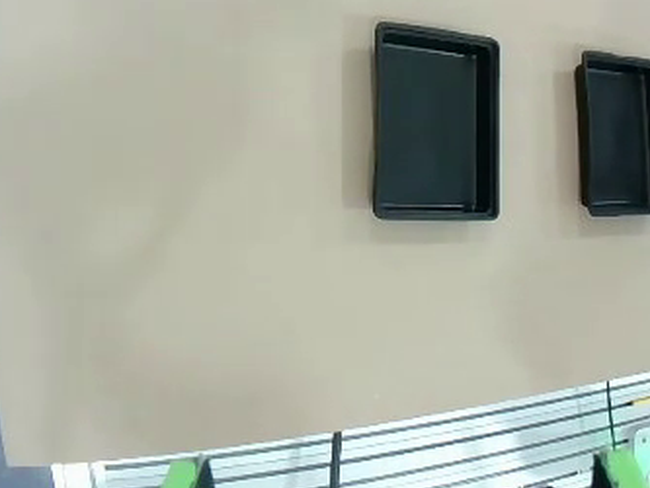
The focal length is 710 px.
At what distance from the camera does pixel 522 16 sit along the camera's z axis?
739mm

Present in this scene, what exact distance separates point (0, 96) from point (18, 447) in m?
0.306

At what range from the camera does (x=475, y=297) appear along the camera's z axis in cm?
72.6

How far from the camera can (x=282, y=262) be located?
2.142 ft

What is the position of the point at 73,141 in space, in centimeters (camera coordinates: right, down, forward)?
(-22.1, -8.9, 58.4)

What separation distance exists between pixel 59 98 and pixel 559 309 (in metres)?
0.569

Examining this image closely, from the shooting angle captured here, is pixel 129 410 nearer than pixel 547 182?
Yes

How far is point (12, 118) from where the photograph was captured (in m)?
0.565

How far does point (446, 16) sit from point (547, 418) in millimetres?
561

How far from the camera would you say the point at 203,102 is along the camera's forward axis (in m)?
0.623

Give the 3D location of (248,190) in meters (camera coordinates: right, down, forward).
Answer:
(-0.070, -0.049, 0.641)

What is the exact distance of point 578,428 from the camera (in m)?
0.944

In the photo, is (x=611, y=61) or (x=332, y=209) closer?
(x=332, y=209)

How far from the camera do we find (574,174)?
2.527 feet

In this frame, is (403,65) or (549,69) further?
(549,69)

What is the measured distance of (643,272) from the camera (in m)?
0.811

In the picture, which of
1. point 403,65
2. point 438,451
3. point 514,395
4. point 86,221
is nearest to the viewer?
point 86,221

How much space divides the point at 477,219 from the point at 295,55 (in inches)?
9.45

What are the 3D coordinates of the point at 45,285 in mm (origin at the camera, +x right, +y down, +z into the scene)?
(-243, 35, 580)

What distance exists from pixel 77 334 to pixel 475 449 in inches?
21.48

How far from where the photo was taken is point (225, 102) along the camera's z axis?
0.629m

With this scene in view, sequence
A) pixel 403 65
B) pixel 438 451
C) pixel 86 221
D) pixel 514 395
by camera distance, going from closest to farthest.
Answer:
pixel 86 221
pixel 403 65
pixel 514 395
pixel 438 451

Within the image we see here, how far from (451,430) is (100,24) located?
63.5 centimetres
